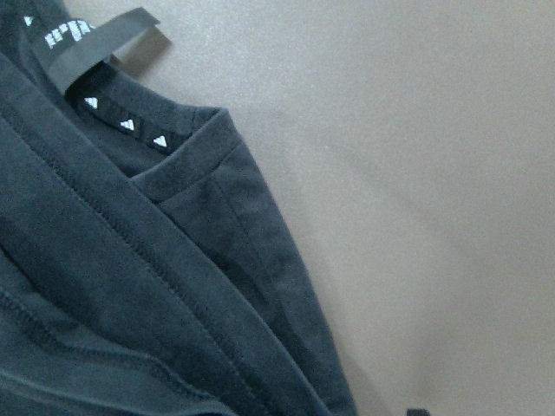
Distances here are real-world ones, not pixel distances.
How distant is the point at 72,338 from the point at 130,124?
10.0 centimetres

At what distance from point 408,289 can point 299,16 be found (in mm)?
135

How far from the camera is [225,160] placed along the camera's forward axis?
17.8 cm

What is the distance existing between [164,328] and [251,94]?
11.2 centimetres

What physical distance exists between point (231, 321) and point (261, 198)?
0.177ft

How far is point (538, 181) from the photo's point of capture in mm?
168

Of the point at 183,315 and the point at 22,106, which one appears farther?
the point at 22,106

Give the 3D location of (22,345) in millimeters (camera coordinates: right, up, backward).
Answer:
(-107, -58, -167)

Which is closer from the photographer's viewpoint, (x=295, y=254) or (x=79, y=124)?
(x=295, y=254)

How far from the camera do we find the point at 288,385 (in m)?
0.162

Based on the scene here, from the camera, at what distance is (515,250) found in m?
0.166

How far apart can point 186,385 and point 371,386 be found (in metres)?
0.076

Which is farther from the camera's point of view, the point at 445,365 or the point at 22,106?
the point at 22,106

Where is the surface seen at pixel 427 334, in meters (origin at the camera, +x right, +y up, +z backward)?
(0.061, -0.053, -0.165)

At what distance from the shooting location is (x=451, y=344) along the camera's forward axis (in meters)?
0.163

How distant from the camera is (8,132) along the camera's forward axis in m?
0.193

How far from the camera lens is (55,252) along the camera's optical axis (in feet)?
0.601

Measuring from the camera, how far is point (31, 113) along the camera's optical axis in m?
0.193

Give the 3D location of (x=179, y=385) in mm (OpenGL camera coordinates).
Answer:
(-41, -74, -166)

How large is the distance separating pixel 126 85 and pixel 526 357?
0.211 m

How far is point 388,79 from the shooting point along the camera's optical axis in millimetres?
182
